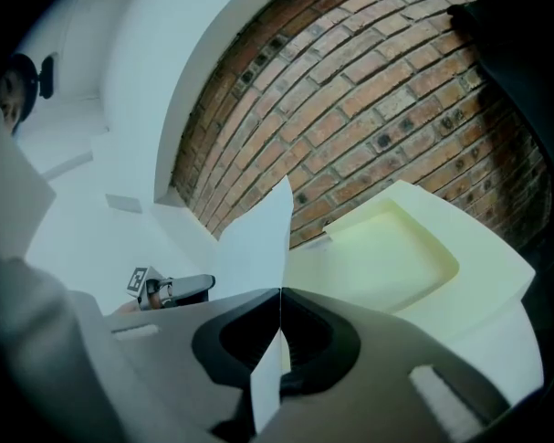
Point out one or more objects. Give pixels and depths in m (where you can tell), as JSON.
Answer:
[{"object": "tray", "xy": [398, 255], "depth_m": 0.198}, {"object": "paper", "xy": [256, 237]}]

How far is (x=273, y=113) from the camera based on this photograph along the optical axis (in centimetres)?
34.1

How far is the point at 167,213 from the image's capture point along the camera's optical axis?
676mm

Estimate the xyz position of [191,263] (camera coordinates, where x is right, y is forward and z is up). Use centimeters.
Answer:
(-45.6, 65.1, -22.3)

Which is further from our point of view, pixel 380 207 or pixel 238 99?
pixel 238 99

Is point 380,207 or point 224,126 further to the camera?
point 224,126

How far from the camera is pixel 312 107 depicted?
0.965 ft

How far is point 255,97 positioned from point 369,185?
0.43 metres

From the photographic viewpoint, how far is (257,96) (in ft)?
1.07

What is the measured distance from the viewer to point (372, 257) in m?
0.25

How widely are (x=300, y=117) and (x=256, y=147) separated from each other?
0.557 feet

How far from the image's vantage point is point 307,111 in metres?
0.31

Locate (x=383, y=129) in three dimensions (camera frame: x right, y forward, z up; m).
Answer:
(0.264, 0.249, 0.230)

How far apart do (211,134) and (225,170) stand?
15.4 centimetres

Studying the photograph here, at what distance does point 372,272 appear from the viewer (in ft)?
0.73

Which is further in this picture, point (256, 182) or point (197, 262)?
point (197, 262)

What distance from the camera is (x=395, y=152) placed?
262 mm

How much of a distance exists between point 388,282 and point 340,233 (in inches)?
7.69
